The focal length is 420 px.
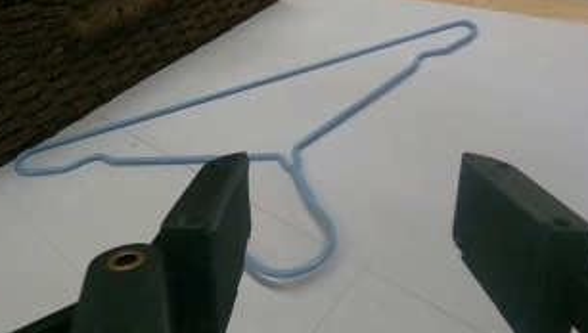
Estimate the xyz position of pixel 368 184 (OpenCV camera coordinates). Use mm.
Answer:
(45, 11, 248)

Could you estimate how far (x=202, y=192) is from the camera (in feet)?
0.288

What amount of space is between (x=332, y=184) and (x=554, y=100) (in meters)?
0.164

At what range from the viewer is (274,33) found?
0.422 meters

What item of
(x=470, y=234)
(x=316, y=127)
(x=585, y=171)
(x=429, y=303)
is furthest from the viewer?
(x=316, y=127)

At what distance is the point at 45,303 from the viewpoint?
230 millimetres

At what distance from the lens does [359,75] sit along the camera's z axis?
33.8 centimetres

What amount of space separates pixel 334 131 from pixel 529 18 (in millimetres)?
221

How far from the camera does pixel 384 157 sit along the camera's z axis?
0.263m

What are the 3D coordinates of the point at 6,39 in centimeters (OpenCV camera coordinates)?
(-20.3, -9.0, 30.4)

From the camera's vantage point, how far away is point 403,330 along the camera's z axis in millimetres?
181

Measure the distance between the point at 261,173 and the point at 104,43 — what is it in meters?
0.197

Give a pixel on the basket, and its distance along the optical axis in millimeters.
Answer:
[27, 60], 321 millimeters

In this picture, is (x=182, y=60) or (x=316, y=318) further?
(x=182, y=60)

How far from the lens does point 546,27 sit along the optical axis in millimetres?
342

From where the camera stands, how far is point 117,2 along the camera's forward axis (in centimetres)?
35.1

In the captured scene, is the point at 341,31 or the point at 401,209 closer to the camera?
the point at 401,209
